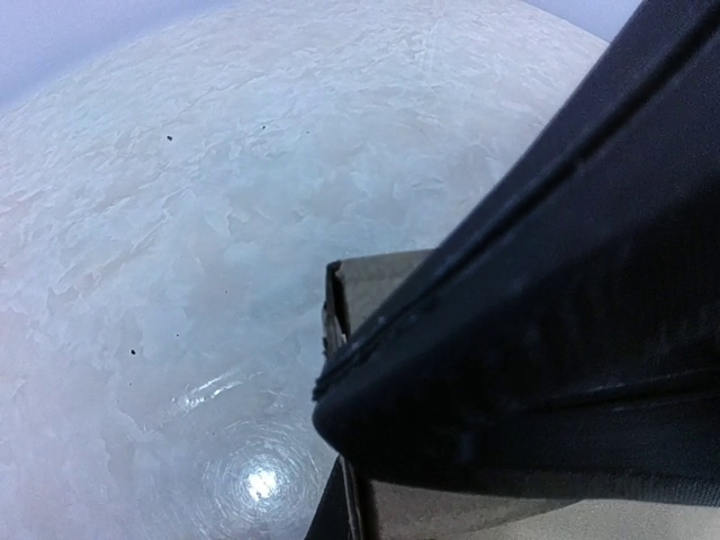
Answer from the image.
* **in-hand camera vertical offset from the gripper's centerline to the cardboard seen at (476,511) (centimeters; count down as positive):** 3.6
